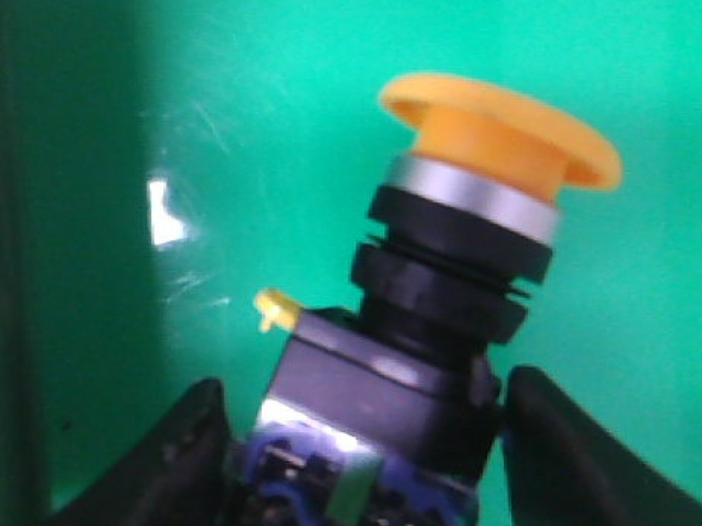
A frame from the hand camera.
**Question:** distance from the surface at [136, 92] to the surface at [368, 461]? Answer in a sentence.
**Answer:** The distance of the surface at [136, 92] from the surface at [368, 461] is about 4.1 in.

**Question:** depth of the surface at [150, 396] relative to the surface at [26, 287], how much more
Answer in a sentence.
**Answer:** Behind the surface at [26, 287], at a greater camera distance, sits the surface at [150, 396], by 2.3 in.

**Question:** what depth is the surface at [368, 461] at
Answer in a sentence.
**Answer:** In this image, the depth of the surface at [368, 461] is roughly 3.9 in.

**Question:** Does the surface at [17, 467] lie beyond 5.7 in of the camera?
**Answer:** nope

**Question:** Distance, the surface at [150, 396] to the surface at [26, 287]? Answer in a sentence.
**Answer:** A string stretched from the surface at [150, 396] to the surface at [26, 287] would measure 2.5 in.

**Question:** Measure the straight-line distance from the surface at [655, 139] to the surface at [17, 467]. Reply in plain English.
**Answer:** Straight-line distance, the surface at [655, 139] to the surface at [17, 467]: 6.0 in.

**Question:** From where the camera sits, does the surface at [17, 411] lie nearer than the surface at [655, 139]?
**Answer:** yep

